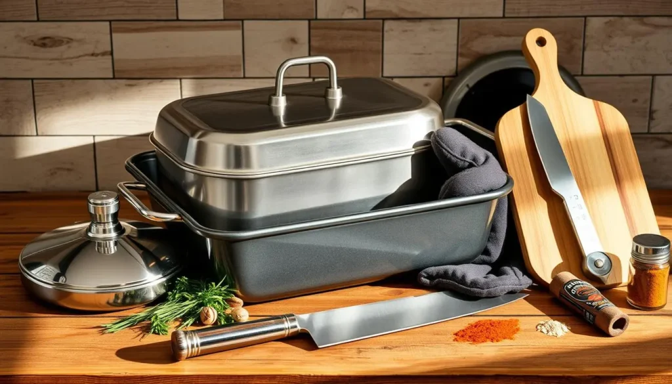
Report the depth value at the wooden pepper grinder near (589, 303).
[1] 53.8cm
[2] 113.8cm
2
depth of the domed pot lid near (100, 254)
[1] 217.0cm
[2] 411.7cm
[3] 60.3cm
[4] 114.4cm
4
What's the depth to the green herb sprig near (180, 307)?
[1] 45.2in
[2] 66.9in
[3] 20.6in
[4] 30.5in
1
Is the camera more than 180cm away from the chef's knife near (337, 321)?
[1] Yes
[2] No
2
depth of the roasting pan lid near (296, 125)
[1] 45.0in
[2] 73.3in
1
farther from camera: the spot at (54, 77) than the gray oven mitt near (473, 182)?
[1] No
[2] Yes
2
